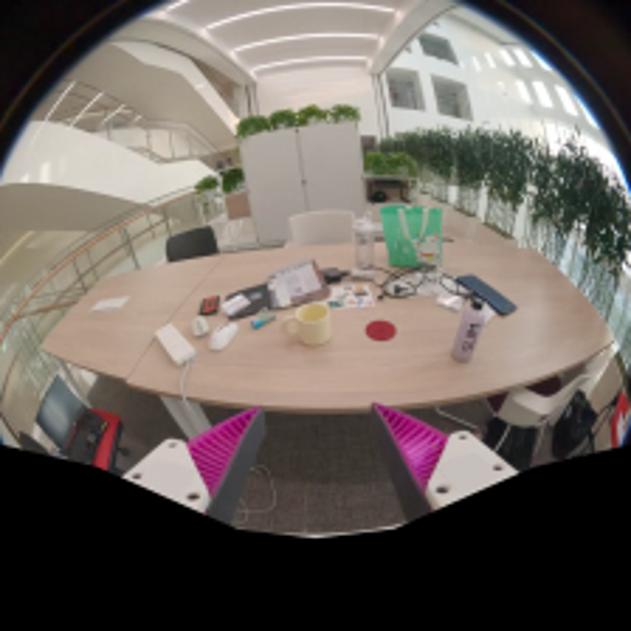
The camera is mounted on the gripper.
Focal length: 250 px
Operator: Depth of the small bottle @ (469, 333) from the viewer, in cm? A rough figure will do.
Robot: approximately 51 centimetres
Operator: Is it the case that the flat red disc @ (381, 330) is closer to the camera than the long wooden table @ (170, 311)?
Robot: yes
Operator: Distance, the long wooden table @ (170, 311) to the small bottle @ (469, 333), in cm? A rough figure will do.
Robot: approximately 109 centimetres
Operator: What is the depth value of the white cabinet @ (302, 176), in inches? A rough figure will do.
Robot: approximately 115 inches
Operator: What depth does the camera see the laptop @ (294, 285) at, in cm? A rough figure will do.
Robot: approximately 95 centimetres
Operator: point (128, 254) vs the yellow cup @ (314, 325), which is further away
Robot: point (128, 254)
